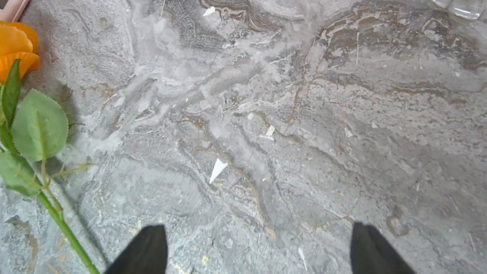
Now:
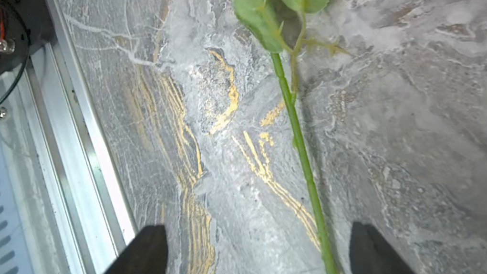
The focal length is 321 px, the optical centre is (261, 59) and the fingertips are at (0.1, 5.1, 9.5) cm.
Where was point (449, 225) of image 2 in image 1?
[182, 231]
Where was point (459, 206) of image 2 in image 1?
[182, 215]
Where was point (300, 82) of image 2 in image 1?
[73, 202]
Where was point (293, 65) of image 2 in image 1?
[65, 193]
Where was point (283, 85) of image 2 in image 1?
[53, 213]
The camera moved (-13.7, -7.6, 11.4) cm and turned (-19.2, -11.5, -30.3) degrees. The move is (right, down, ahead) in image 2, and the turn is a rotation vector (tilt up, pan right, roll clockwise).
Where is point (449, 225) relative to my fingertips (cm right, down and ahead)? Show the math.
Match in image 1: (182, 231)
Lens distortion: small
Without the rotation = (182, 231) rotated by (19.2, 11.5, 30.3) degrees = (210, 72)
Disparity in x = 210 - 449 = -239 px
Pixels from centre = 210 - 261 = -51 px
Depth = (focal length × move right - pixels from centre × move ahead) / disparity = (321 × (-13.7) - (-51) × 11.4) / (-239) = (-4397.7 - (-581.4)) / (-239) = -3816.3 / (-239) = 16.0 cm
Right of the camera ≈ 9.5 cm
Down from the camera ≈ 7.8 cm
Offset = (right, down, depth) - fingertips = (9.5, 7.8, 16.0) - (0.1, 5.1, 9.5) = (9.4, 2.7, 6.5) cm
Is that point where the fingertips would close? no
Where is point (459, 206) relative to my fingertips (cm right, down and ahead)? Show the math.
Match in image 1: (182, 215)
Lens distortion: small
Without the rotation = (182, 215) rotated by (19.2, 11.5, 30.3) degrees = (216, 60)
Disparity in x = 216 - 459 = -243 px
Pixels from centre = 216 - 261 = -45 px
Depth = (focal length × move right - pixels from centre × move ahead) / disparity = (321 × (-13.7) - (-45) × 11.4) / (-243) = (-4397.7 - (-513)) / (-243) = -3884.7 / (-243) = 16.0 cm
Right of the camera ≈ 10.0 cm
Down from the camera ≈ 6.9 cm
Offset = (right, down, depth) - fingertips = (10.0, 6.9, 16.0) - (0.1, 5.1, 9.5) = (9.9, 1.8, 6.5) cm
Is that point where the fingertips would close? no
